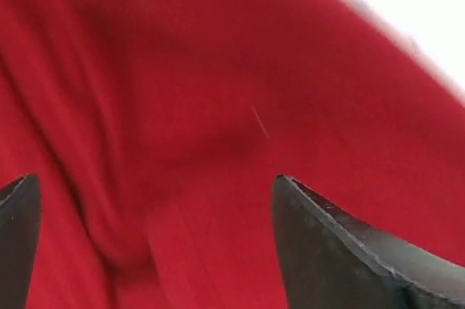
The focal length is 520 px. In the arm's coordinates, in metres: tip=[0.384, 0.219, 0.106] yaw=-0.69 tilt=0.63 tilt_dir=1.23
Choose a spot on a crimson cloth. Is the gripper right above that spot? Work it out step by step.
Crimson cloth: at (8, 4)
Where the gripper would land: (207, 107)
Gap right in the image ≈ -0.092 m
Gap up in the image ≈ 0.045 m
Image right, in the arm's axes = (cos(yaw), sin(yaw)) = (cos(-0.69), sin(-0.69)) = (0.771, -0.637)
Image up, in the arm's axes = (-sin(yaw), cos(yaw)) = (0.637, 0.771)
Move = gap right * image right + gap up * image up = -0.092 * (0.771, -0.637) + 0.045 * (0.637, 0.771) = (-0.042, 0.093) m
Goal = tip + move = (0.384, 0.219) + (-0.042, 0.093) = (0.342, 0.312) m
Length of the move = sqrt((-0.042)^2 + 0.093^2) = 0.102 m
Lined up (within 0.02 m)? 0.102 >= 0.02, so no
